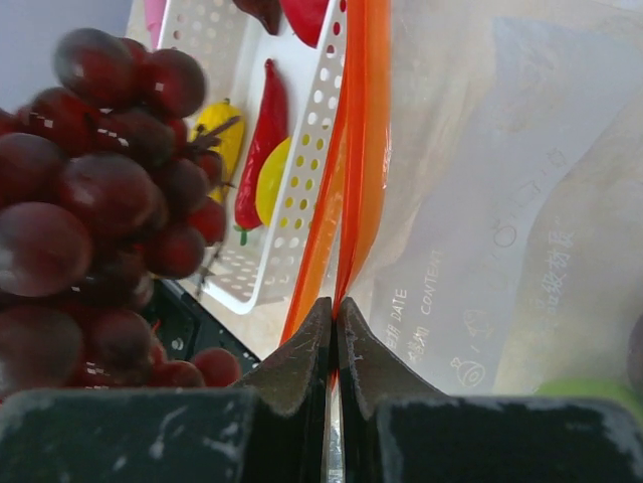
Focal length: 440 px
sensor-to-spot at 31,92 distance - 25.0 inches.
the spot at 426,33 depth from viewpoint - 12.5 inches.
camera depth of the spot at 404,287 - 12.8 inches.
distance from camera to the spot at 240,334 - 17.6 inches.
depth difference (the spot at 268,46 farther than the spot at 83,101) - 11.9 inches.
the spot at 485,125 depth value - 11.3 inches.
